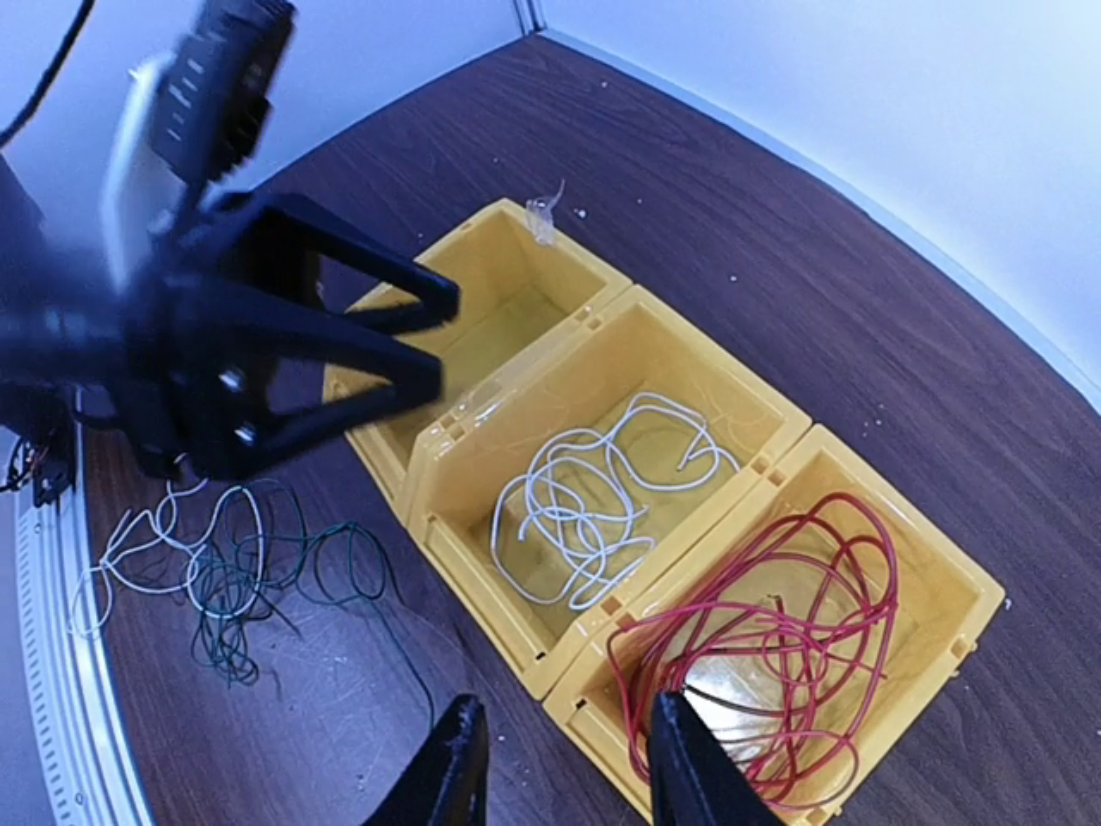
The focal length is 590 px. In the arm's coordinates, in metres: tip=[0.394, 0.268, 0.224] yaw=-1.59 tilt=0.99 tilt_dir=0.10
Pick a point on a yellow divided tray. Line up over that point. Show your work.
Yellow divided tray: at (632, 348)
Where the gripper would land: (632, 730)
Offset right in the image ≈ 0.012 m
Offset up in the image ≈ 0.198 m
Image right, in the arm's axes = (cos(yaw), sin(yaw)) = (cos(-1.59), sin(-1.59)) = (-0.019, -1.000)
Image up, in the arm's axes = (-sin(yaw), cos(yaw)) = (1.000, -0.019)
Move = offset right × image right + offset up × image up = 0.012 × (-0.019, -1.000) + 0.198 × (1.000, -0.019) = (0.198, -0.016) m
Goal = tip + move = (0.394, 0.268) + (0.198, -0.016) = (0.592, 0.252) m
Distance to move = √(0.198² + (-0.016)²) = 0.199 m
Lined up already (within 0.02 m)? 0.199 ≥ 0.02, so no
